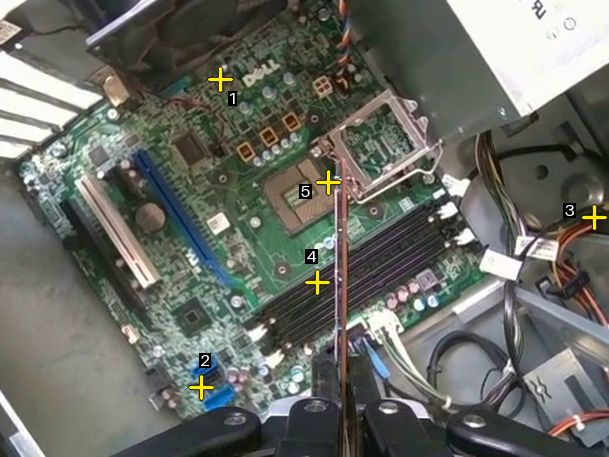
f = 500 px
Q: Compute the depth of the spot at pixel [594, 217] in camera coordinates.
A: 0.293 meters
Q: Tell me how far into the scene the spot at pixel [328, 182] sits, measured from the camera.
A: 0.339 meters
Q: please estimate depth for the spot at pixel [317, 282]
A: 0.339 meters
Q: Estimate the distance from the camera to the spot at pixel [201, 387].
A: 0.351 meters
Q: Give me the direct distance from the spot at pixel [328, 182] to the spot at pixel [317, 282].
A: 0.069 meters
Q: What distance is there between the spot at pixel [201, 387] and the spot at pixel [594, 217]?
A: 0.279 meters
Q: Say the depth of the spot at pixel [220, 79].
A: 0.336 meters
